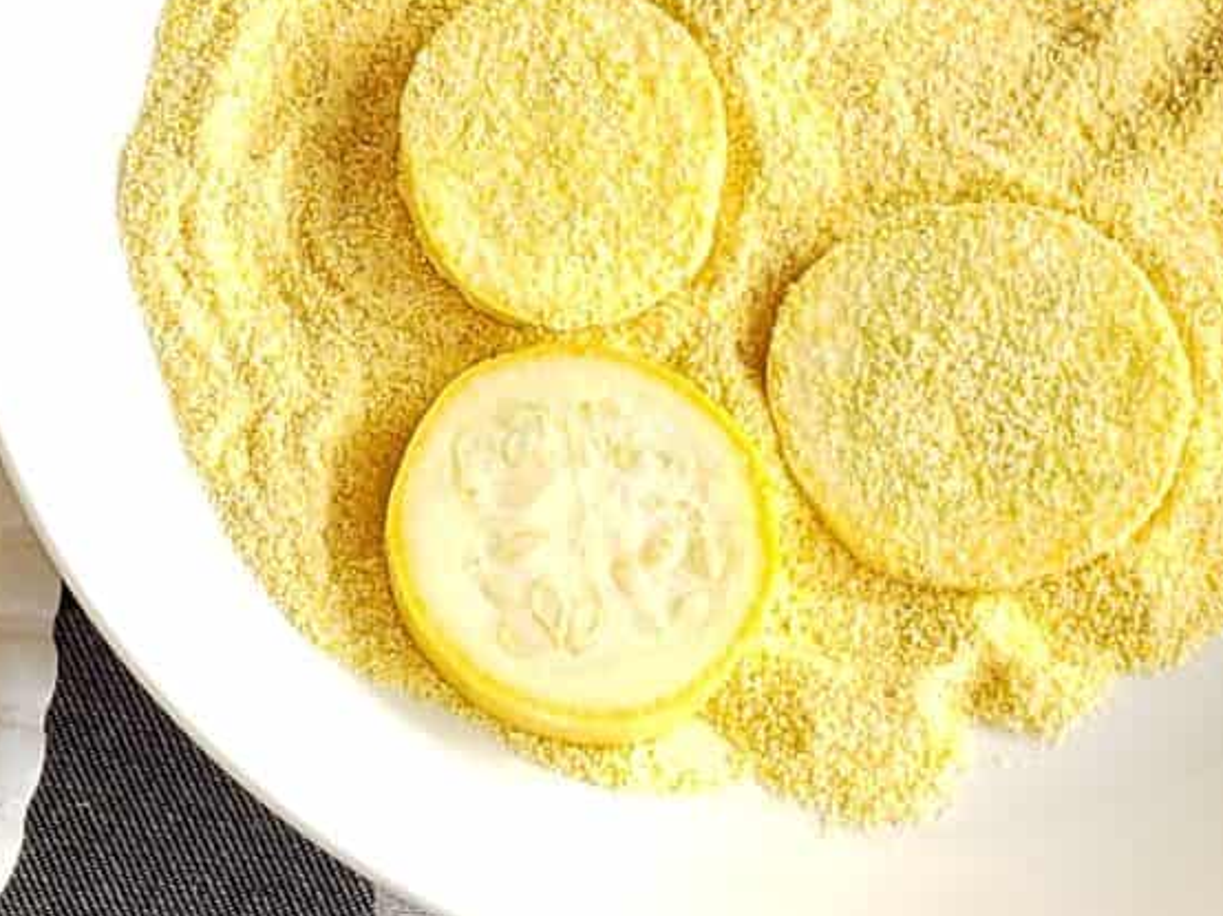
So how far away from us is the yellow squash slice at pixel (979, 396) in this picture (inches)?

~23.2 in

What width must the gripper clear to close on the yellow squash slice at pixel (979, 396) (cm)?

~5.6 cm

